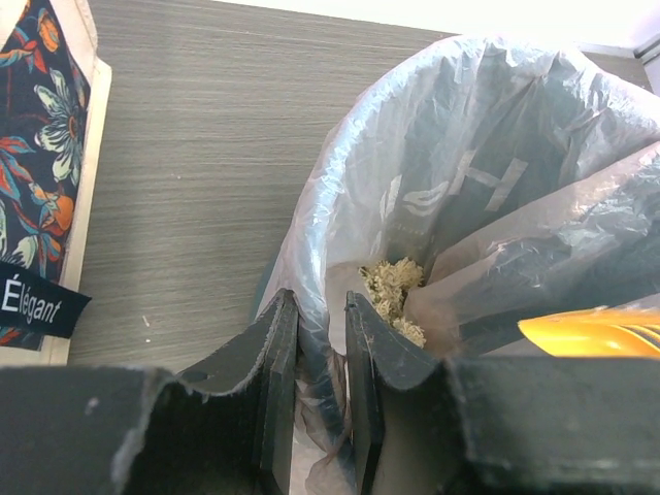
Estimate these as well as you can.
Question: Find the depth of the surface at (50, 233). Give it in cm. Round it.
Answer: 28

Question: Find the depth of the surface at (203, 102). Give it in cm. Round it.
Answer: 44

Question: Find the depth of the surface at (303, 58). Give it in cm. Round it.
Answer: 50

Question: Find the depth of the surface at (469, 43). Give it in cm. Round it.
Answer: 18

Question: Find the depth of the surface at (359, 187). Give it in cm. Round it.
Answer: 21

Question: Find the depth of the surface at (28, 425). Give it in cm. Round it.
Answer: 3

